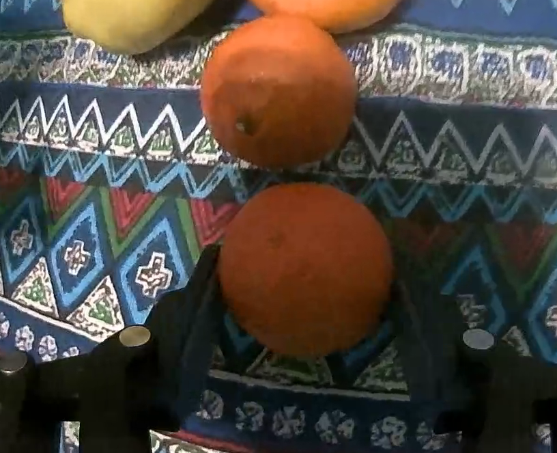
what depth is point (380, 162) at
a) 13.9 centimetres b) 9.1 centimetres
a
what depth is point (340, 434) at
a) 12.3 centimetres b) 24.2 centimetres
a
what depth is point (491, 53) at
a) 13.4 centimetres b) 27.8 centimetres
a
